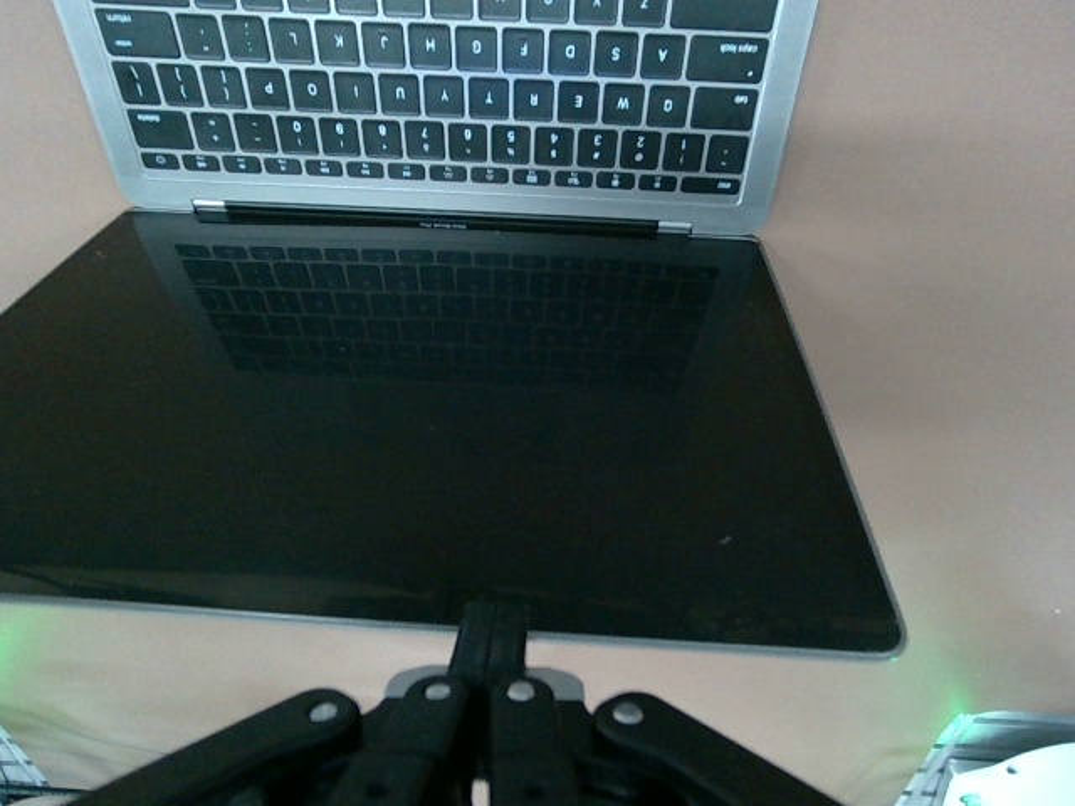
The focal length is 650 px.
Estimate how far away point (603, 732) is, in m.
0.105
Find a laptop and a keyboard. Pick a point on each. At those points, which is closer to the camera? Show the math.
Laptop: pixel (427, 336), depth ≈ 23.0 cm
Keyboard: pixel (610, 99), depth ≈ 27.1 cm
Comparison: 23.0 < 27.1
Closer: laptop
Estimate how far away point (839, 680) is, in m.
0.498
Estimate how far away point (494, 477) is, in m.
0.178
